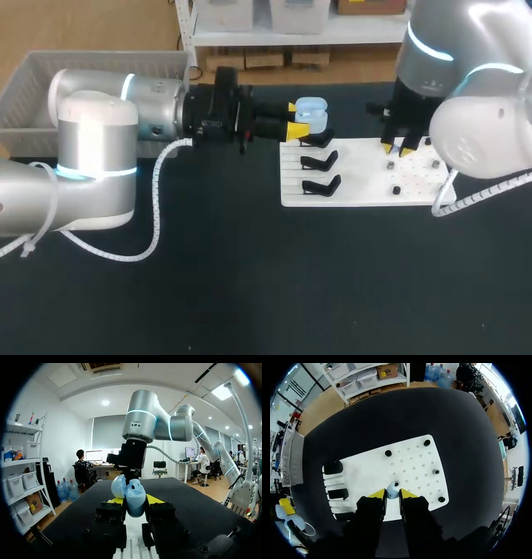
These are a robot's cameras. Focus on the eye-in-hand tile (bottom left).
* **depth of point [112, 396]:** 1.72 m
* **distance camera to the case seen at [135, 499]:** 0.10 m
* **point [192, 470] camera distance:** 2.70 m
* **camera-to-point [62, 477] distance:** 1.67 m
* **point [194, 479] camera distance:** 2.12 m
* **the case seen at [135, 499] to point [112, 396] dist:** 2.39 m
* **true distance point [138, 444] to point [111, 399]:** 2.34 m
